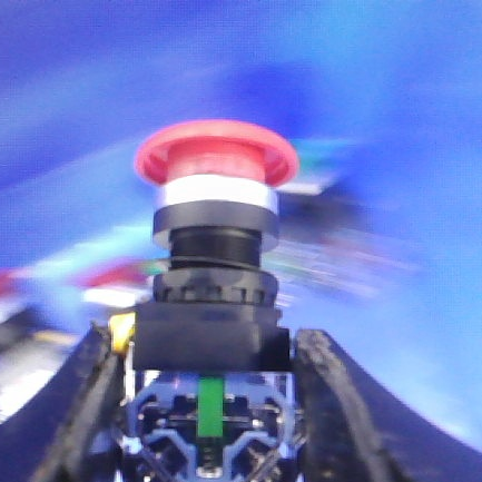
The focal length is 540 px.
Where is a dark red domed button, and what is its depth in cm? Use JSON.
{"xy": [238, 149], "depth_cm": 11.9}
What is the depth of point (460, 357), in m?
0.241
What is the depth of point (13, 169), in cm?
29.0
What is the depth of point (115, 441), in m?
0.102
